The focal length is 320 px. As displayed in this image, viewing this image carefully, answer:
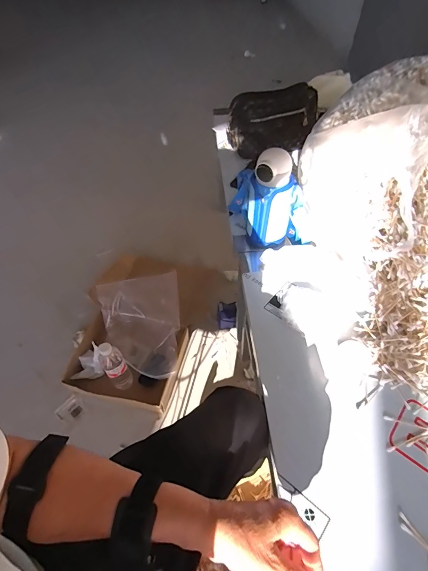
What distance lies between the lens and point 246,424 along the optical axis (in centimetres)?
46.6

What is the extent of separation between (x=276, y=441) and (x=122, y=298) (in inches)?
29.63

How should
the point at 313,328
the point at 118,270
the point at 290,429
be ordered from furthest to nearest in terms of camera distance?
the point at 118,270, the point at 313,328, the point at 290,429

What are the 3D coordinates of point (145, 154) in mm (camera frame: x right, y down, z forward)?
(-462, -886, 2134)

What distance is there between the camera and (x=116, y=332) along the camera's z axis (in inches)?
42.45

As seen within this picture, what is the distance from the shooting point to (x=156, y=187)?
2.15 metres

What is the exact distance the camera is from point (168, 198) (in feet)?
6.71

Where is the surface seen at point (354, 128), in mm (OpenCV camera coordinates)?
(257, -288, 580)

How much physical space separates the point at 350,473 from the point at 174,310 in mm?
743

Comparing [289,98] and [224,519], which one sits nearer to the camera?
[224,519]

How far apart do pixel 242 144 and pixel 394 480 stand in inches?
34.37

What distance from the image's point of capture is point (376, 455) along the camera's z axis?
46.4 cm

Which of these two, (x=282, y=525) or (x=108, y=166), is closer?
(x=282, y=525)

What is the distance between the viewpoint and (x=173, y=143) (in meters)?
2.06

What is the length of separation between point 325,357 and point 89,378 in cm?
74.7

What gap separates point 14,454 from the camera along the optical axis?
11.33 inches

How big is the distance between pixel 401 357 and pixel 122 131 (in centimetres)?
213.4

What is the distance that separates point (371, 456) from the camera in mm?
464

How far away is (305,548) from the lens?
30.0cm

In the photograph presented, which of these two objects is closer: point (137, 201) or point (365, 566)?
point (365, 566)

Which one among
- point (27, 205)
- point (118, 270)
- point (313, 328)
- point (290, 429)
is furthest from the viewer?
point (27, 205)

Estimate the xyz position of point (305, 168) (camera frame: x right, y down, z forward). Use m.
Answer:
(0.214, -0.274, 0.737)

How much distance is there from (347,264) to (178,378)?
0.61 m
